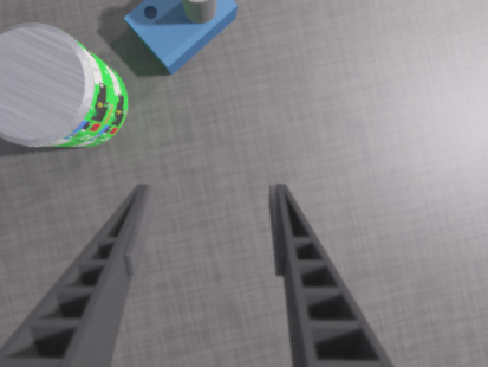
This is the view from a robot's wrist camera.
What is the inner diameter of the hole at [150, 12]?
0.010 metres
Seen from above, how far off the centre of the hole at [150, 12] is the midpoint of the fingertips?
0.128 metres
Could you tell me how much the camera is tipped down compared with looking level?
84 deg
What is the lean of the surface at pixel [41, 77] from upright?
90 deg
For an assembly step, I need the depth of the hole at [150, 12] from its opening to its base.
0.007 metres
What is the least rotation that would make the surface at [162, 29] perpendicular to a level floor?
90 deg
